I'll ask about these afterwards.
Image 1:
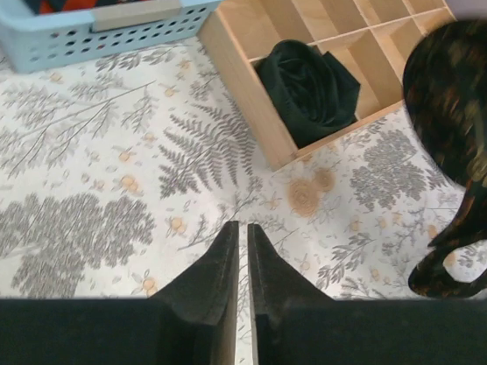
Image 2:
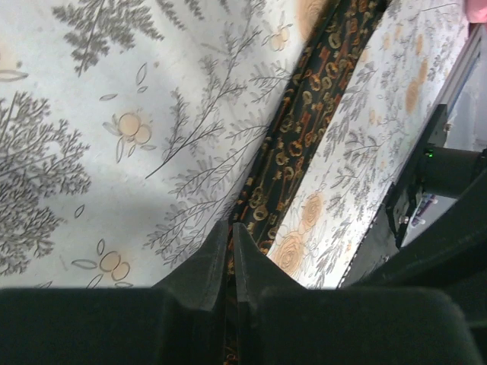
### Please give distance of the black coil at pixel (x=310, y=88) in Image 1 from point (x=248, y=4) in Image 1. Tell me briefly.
About 14.8 cm.

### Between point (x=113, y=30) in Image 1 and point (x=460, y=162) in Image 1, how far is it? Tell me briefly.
~29.7 cm

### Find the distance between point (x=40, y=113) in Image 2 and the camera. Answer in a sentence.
The camera is 11.3 cm from point (x=40, y=113) in Image 2.

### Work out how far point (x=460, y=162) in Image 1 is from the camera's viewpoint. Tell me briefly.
About 20.6 cm.

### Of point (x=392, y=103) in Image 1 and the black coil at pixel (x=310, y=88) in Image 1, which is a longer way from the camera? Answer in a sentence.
That would be point (x=392, y=103) in Image 1.

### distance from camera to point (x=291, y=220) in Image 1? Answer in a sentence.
The camera is 42.0 cm from point (x=291, y=220) in Image 1.

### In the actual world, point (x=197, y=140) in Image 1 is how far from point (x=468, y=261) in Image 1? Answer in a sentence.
It's about 42.3 cm.

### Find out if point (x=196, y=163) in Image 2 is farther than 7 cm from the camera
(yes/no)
Yes

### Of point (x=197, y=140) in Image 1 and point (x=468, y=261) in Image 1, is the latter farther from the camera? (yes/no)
Yes

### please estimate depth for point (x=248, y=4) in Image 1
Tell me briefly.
48.4 cm from the camera.

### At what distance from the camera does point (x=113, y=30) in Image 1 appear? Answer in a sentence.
The depth is 33.6 cm.

